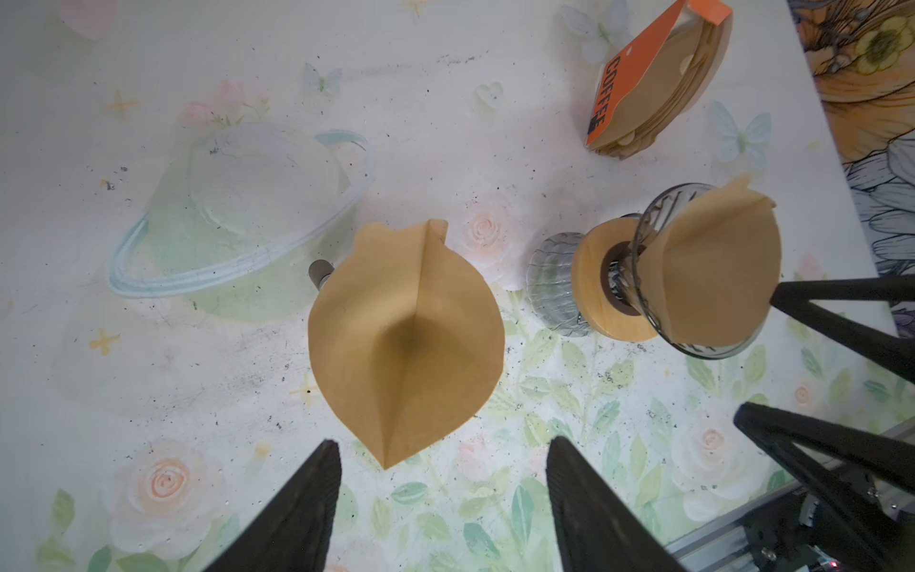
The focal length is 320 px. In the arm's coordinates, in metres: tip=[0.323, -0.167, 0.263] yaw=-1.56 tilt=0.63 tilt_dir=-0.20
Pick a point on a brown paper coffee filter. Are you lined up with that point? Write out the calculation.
Brown paper coffee filter: pixel (405, 320)
Going straight down, the gripper lands at: (407, 365)
Gap right in the picture: about -0.008 m
Gap up in the picture: about 0.041 m
Picture right, in the arm's axes = (cos(yaw), sin(yaw)) = (cos(-1.56), sin(-1.56)) = (0.011, -1.000)
Picture up, in the arm's axes = (-sin(yaw), cos(yaw)) = (1.000, 0.011)
Move = gap right * picture right + gap up * picture up = -0.008 * (0.011, -1.000) + 0.041 * (1.000, 0.011) = (0.041, 0.008) m
Target = tip + move = (0.323, -0.167) + (0.041, 0.008) = (0.364, -0.159) m
Distance to move = sqrt(0.041^2 + 0.008^2) = 0.042 m
Lined up (within 0.02 m)? 0.042 >= 0.02, so no
